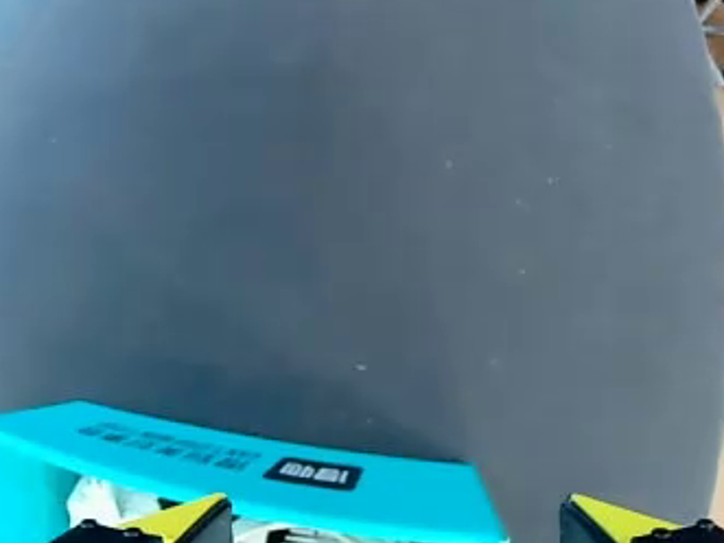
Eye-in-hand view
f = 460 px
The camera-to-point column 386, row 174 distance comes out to 37 centimeters.
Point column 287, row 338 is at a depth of 36 centimeters.
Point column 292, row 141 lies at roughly 38 centimeters from the camera.
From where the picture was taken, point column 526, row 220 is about 35 centimeters away.
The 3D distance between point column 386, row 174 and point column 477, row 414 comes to 20 centimeters.
